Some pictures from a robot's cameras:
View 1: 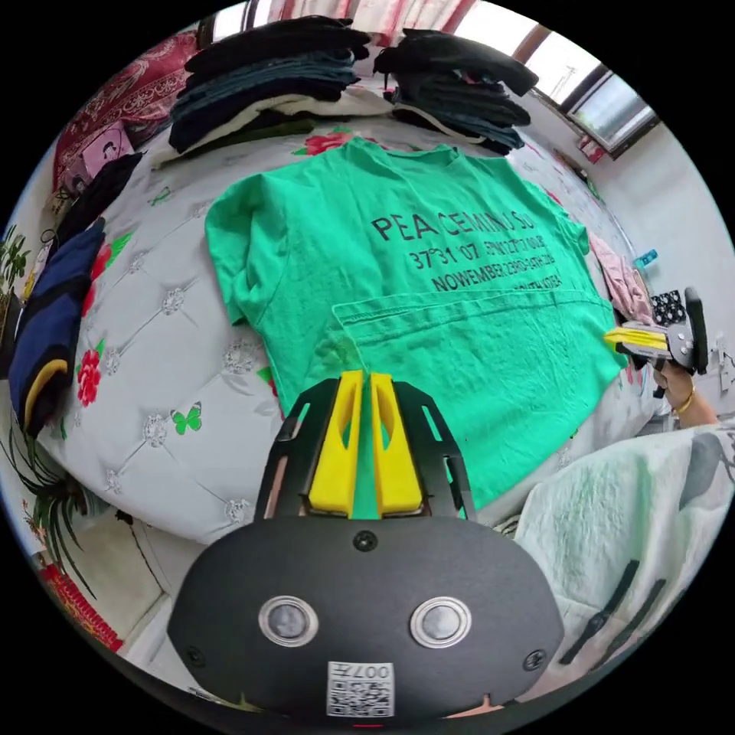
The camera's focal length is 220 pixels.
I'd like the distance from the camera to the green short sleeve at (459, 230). 9 in
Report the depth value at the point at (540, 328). 9 in
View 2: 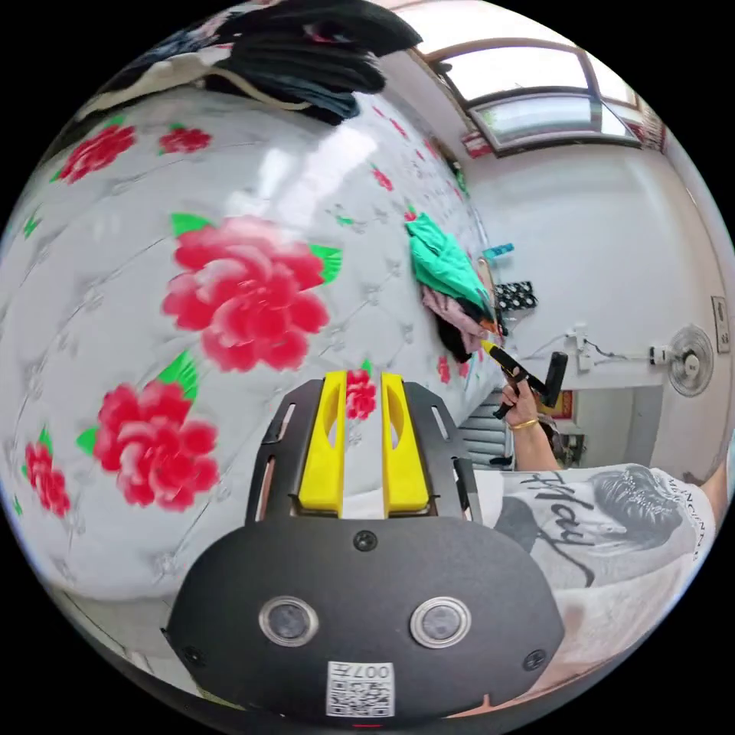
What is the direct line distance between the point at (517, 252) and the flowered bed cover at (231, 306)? 79 in
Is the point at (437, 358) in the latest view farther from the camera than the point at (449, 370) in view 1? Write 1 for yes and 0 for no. 1
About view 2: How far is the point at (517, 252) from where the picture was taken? 53 in
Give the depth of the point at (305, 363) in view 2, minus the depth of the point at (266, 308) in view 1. 3 in
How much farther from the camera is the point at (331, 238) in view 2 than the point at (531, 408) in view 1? 3 in
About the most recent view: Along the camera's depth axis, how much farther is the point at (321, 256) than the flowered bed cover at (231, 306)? 4 in
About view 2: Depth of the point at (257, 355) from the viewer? 8 in
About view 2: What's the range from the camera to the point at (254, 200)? 8 in
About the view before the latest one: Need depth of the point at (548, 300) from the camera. 10 in
